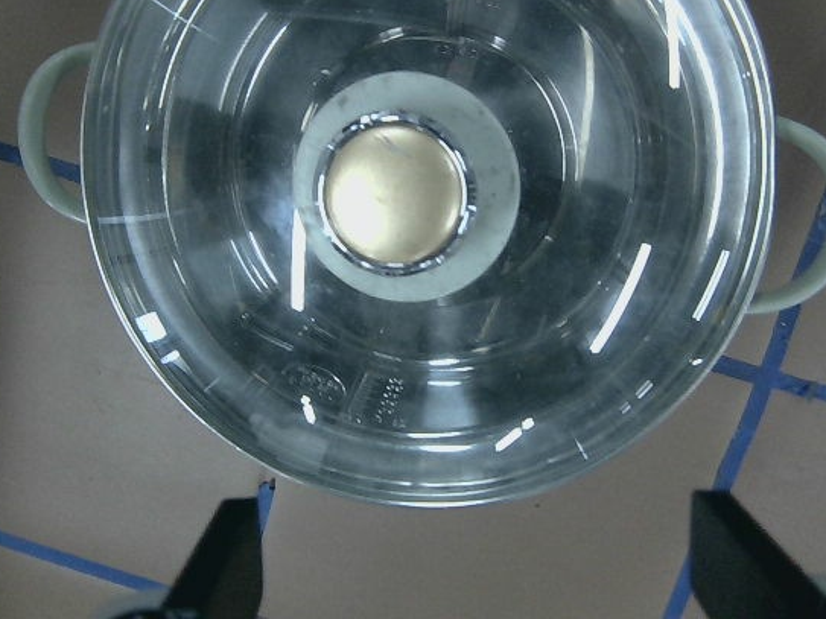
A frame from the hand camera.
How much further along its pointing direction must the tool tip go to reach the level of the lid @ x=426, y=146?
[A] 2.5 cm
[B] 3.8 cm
[B]
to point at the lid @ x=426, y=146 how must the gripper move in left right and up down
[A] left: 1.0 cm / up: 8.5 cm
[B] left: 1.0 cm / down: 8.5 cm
[A]
